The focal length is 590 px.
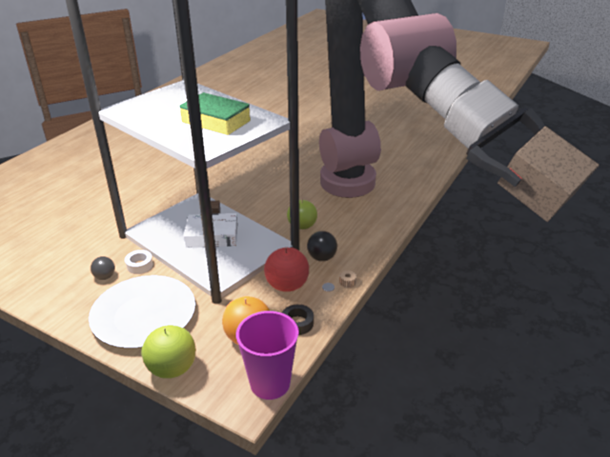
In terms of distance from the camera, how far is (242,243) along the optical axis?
111.5 cm

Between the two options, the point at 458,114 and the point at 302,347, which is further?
the point at 302,347

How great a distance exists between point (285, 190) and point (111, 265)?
16.68 inches

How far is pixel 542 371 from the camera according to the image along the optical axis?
1.90 metres

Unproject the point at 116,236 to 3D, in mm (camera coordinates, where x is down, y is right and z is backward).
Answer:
(16, -373, -1155)

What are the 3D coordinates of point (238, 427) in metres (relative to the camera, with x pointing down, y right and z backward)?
(0.269, -0.090, -0.795)

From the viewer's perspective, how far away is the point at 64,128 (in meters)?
2.33

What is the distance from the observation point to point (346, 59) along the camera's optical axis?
45.20 inches

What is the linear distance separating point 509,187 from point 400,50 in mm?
230

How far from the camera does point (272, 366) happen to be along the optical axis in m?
0.78

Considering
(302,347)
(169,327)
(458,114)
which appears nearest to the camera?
(458,114)

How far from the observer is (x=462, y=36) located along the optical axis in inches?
85.94

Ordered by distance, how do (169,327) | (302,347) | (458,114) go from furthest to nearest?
(302,347) > (169,327) > (458,114)

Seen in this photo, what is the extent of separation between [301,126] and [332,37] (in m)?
0.44

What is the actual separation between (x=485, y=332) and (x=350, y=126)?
3.739 ft

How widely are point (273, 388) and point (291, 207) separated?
35.8 centimetres

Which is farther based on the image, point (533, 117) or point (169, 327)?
point (169, 327)

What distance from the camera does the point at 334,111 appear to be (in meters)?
1.21

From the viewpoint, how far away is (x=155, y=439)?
168.8 cm

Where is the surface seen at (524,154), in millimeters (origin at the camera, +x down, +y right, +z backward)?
(-90, 268, -724)

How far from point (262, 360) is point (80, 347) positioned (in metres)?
0.33

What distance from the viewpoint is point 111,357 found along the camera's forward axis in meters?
0.90
